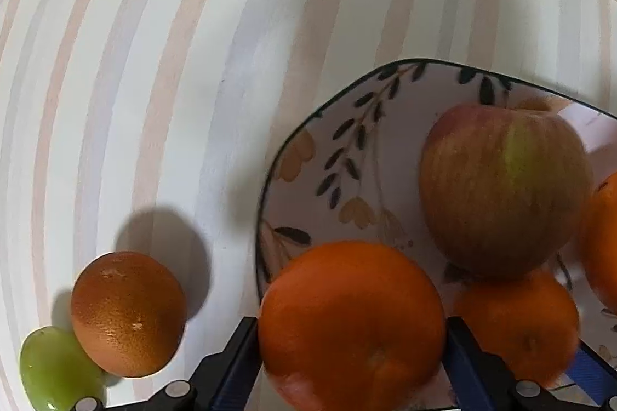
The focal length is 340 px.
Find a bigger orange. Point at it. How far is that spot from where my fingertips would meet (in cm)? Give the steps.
Where the fingertips would meet: at (349, 321), depth ≈ 13.1 cm
Bigger orange: at (352, 320), depth ≈ 8.8 cm
Ahead = object depth - fingertip depth = 8.8 - 13.1 = -4.3 cm
Right of the fingertips ≈ 0.1 cm
Down from the fingertips ≈ -1.1 cm
Straight-line distance = √(ahead² + right² + down²) = √((-4.3)² + 0.1² + (-1.1)²) = 4.4 cm
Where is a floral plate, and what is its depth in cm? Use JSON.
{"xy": [343, 179], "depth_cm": 13.7}
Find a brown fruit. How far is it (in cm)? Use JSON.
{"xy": [127, 302], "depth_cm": 10.4}
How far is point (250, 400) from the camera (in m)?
0.167
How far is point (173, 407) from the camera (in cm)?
6.4
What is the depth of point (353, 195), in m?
0.141
